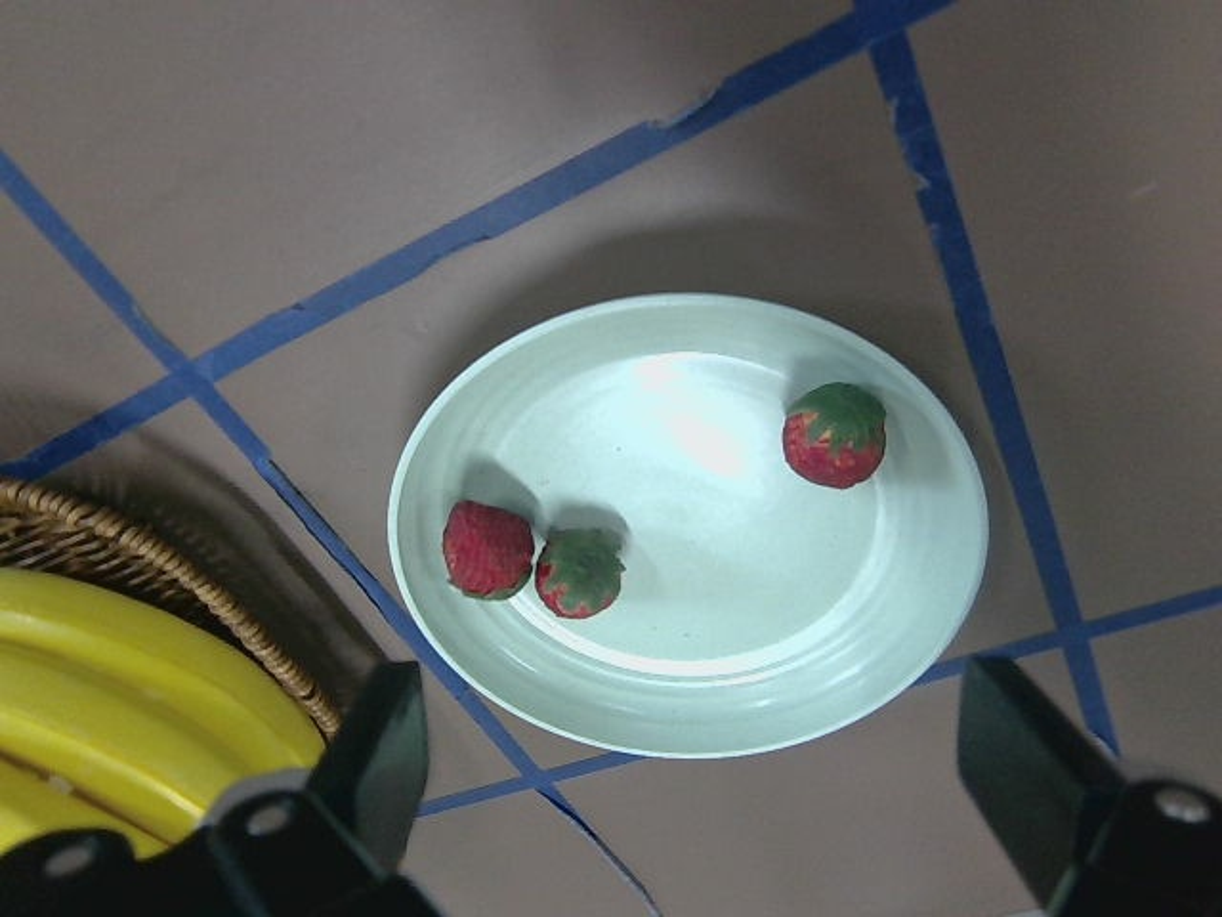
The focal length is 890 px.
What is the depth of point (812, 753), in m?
0.39
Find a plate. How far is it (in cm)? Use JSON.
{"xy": [787, 602], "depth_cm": 33.0}
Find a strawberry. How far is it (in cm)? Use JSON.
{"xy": [833, 438], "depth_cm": 25.9}
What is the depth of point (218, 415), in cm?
30.5
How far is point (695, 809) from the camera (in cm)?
41.8
